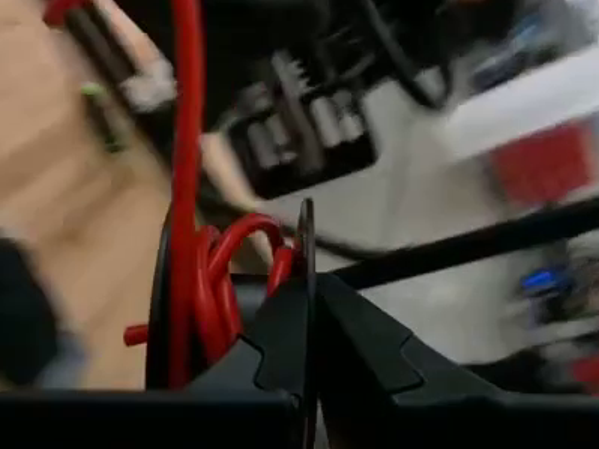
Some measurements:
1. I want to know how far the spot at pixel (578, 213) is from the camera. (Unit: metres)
Looks like 0.657 m.
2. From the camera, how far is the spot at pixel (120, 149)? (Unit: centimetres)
Looks like 69.2 cm.
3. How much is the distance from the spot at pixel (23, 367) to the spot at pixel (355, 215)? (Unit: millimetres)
My estimate is 3117 mm.
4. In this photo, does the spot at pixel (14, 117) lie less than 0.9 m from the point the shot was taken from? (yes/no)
yes
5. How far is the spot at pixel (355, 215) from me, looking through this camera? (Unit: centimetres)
It's 349.9 cm away.
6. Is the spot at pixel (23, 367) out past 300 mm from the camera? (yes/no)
yes
